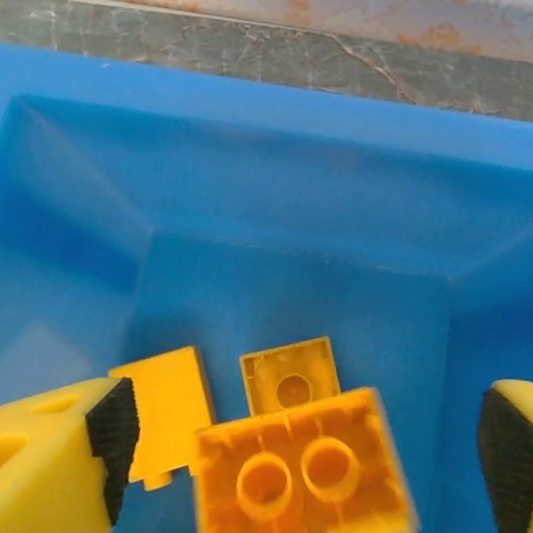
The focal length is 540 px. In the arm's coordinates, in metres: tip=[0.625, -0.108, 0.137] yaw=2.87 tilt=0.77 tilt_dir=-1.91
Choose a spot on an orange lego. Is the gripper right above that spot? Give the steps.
Orange lego: at (310, 468)
Spot straight below the gripper: (300, 400)
Error right in the picture ≈ 0.001 m
Error up in the picture ≈ -0.015 m
Picture right, in the arm's axes = (cos(yaw), sin(yaw)) = (cos(2.87), sin(2.87)) = (-0.963, 0.268)
Picture up, in the arm's axes = (-sin(yaw), cos(yaw)) = (-0.268, -0.963)
Move = error right × picture right + error up × picture up = 0.001 × (-0.963, 0.268) + (-0.015) × (-0.268, -0.963) = (0.003, 0.015) m
Target = tip + move = (0.625, -0.108) + (0.003, 0.015) = (0.628, -0.093) m
Length of the move = √(0.003² + 0.015²) = 0.015 m
Lined up (within 0.02 m)? 0.015 < 0.02, so yes
